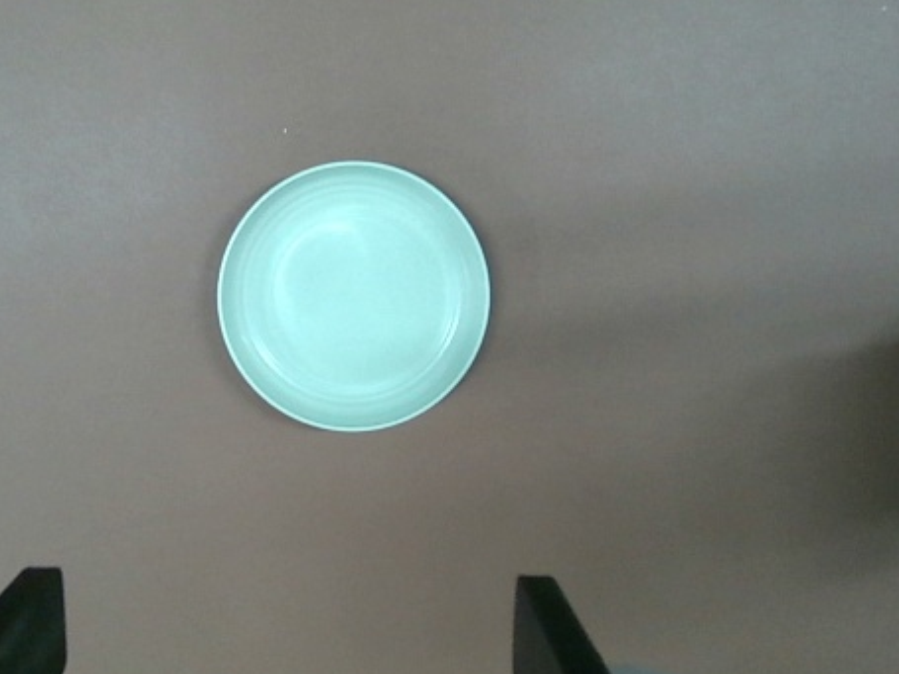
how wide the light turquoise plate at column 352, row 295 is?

18.7 cm

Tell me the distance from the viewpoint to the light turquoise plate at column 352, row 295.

54.3 cm

